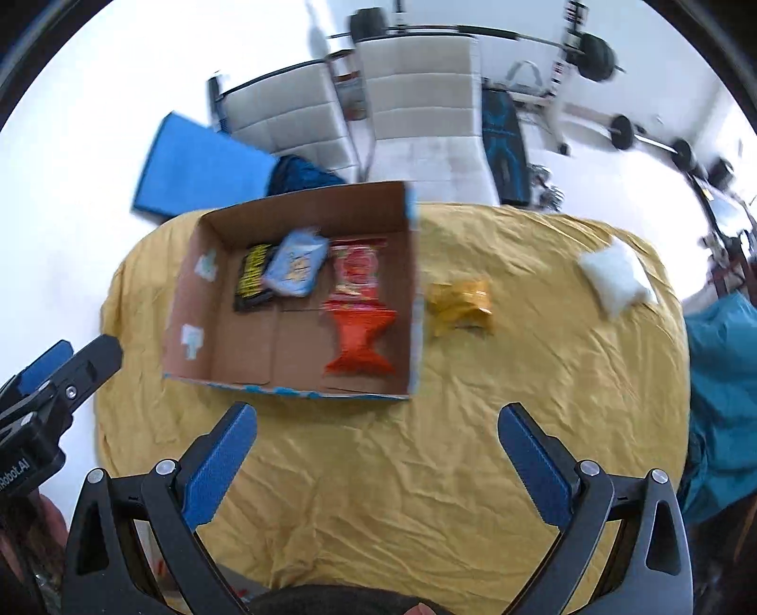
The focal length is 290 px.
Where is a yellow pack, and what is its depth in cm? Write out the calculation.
Pixel: (459, 308)
Endpoints: (457, 279), (461, 327)
Apparent span = √((461 - 457)² + (327 - 279)²) = 48 px
True span ≈ 6.2 cm
Depth = focal length × true span / apparent span = 290 × 6.2 / 48 = 37.5 cm
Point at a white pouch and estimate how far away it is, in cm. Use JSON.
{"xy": [612, 274], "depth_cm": 28.9}
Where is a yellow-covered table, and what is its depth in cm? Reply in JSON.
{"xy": [402, 473], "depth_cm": 30.7}
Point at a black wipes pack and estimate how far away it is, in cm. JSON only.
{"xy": [252, 274], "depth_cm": 41.4}
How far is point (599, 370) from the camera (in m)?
0.288
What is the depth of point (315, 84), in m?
0.615
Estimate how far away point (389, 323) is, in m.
0.359
